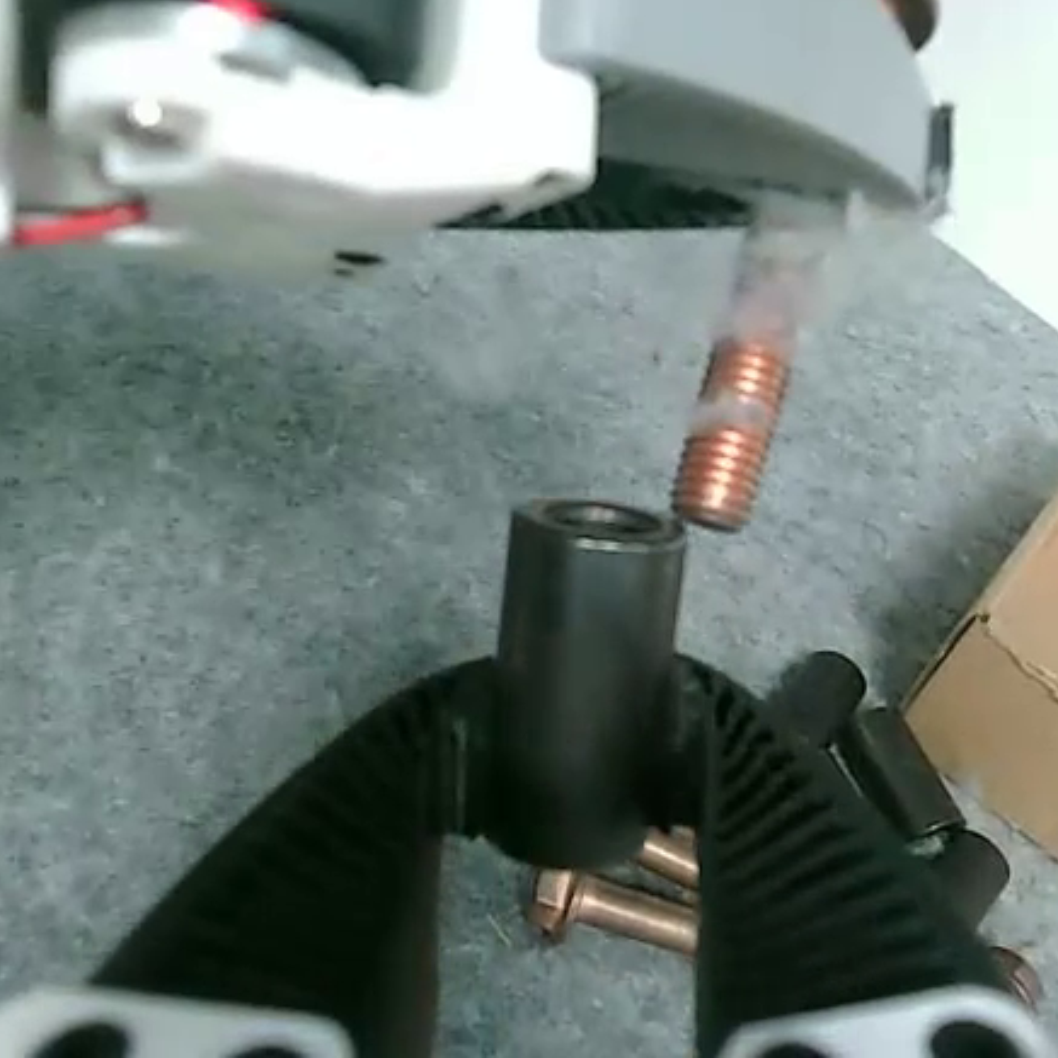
Along the camera's viewing axis, the copper bolt at (742, 386) is 4.9 in out.
Based on the photo, the length of the copper bolt at (742, 386) is estimated at 0.9 in.
